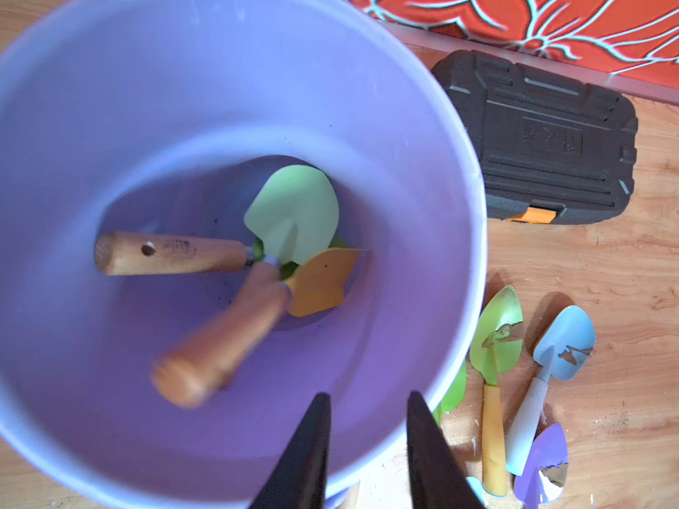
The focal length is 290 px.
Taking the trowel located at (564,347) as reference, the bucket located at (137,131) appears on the left side in the photo.
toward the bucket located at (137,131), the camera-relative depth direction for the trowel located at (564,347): closer
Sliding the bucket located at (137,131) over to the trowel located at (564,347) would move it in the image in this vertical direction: down.
